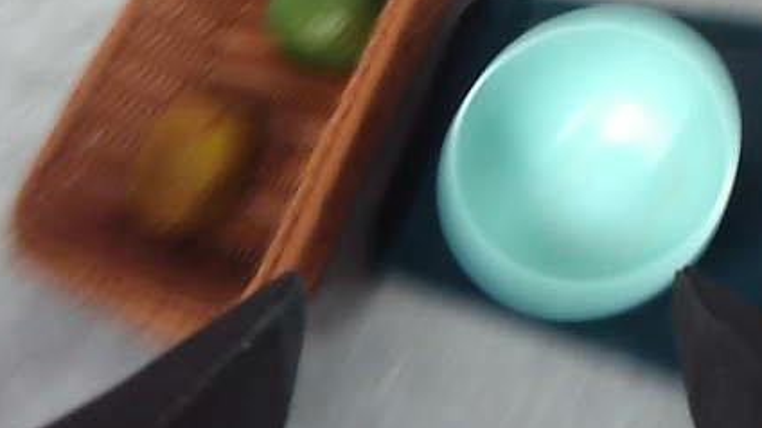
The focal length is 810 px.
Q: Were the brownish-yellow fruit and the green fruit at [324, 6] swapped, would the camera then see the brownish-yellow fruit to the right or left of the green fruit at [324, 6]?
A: right
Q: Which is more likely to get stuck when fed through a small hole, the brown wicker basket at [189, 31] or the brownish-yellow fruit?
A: the brown wicker basket
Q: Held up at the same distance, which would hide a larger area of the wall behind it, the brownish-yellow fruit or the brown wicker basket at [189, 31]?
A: the brown wicker basket
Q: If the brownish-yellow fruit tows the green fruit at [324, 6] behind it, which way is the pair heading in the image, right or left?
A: left
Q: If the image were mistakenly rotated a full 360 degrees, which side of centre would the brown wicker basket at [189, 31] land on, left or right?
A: left
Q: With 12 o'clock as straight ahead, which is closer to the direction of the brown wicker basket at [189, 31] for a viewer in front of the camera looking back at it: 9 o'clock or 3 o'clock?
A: 3 o'clock
